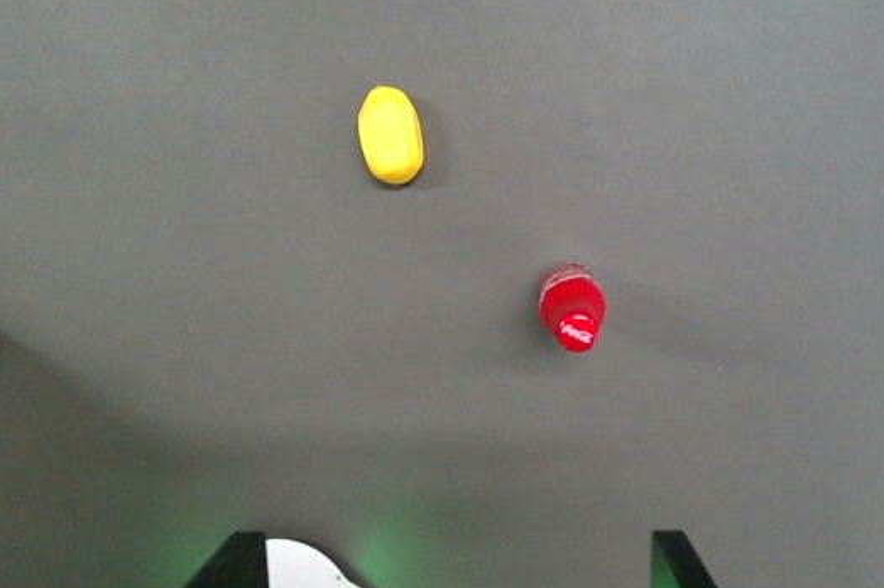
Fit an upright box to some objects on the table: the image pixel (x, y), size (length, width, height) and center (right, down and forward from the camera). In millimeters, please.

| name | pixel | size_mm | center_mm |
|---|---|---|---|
| red bottle | [572, 304] | [46, 41, 183] | [100, 2, 509] |
| yellow computer mouse | [389, 125] | [78, 50, 41] | [-42, -136, 577] |

